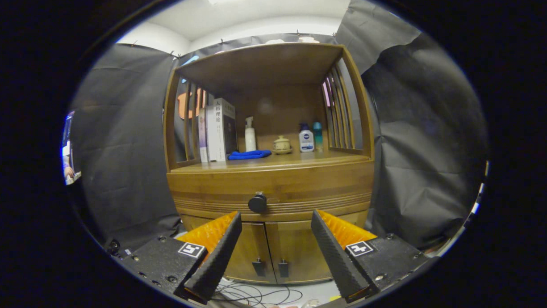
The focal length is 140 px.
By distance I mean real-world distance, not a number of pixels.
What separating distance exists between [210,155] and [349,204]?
1.627ft

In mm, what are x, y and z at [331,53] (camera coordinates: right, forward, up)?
(175, 310, 360)

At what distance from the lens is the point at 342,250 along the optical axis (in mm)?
64

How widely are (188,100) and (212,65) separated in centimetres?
17.5

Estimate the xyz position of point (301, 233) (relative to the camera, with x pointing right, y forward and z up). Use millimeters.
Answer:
(68, 304, -229)

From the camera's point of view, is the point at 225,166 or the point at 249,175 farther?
the point at 225,166

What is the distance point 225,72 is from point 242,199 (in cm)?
48.5

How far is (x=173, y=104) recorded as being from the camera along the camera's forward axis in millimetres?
352

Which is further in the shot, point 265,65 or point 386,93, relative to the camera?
point 386,93

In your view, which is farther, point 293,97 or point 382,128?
point 382,128

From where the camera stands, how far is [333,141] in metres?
0.56

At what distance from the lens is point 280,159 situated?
42.6 centimetres

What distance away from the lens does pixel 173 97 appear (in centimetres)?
34.6

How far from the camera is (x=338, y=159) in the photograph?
31.4 centimetres

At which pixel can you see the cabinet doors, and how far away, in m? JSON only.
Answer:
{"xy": [273, 250], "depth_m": 0.316}

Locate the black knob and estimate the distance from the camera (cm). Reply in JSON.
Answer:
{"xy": [257, 203], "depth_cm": 27.0}

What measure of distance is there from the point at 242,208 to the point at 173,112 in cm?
38.9

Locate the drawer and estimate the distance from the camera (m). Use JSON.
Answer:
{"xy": [270, 190], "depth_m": 0.305}

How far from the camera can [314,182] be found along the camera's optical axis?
295mm

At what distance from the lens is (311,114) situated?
0.63 m

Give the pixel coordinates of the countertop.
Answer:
(273, 161)
